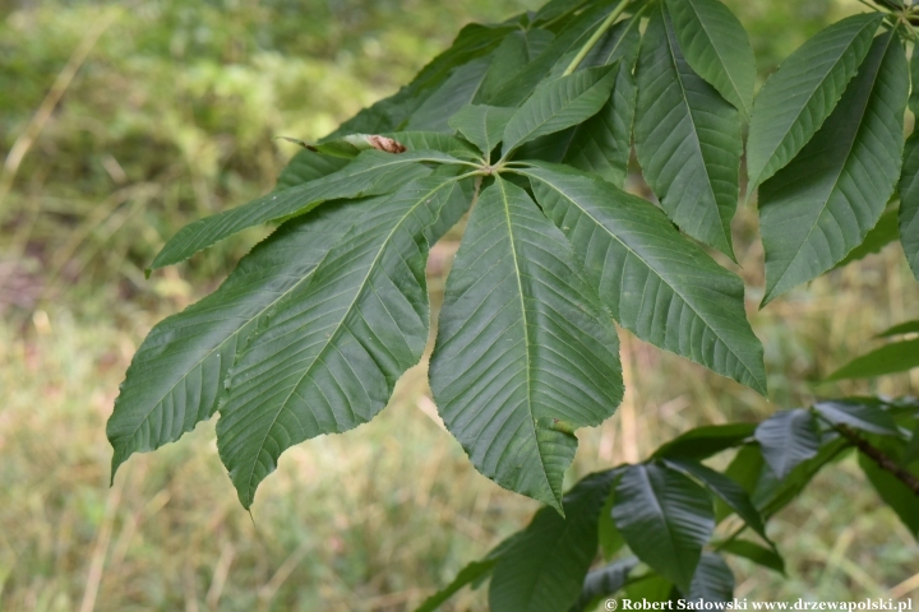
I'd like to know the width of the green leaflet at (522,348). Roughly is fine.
Something like 9 centimeters.
